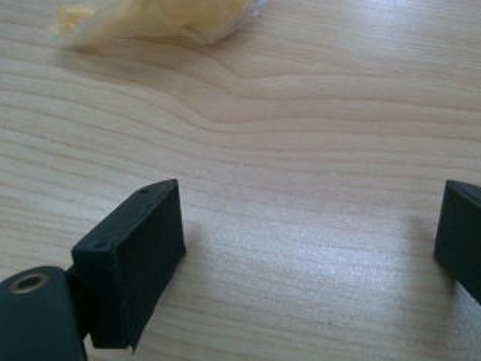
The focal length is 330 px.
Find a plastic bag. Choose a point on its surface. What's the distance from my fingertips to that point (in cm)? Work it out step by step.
Where the fingertips would meet: pixel (306, 199), depth: about 11.2 cm
Plastic bag: pixel (202, 20), depth: about 13.7 cm
Ahead = object depth - fingertip depth = 13.7 - 11.2 = 2.5 cm
Right of the fingertips: about -4.2 cm
Down from the fingertips: about -7.4 cm
Straight-line distance = sqrt(ahead^2 + right^2 + down^2) = sqrt(2.5^2 + (-4.2)^2 + (-7.4)^2) = 8.9 cm
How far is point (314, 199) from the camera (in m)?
0.11
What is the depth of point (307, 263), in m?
0.10
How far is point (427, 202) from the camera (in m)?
0.11
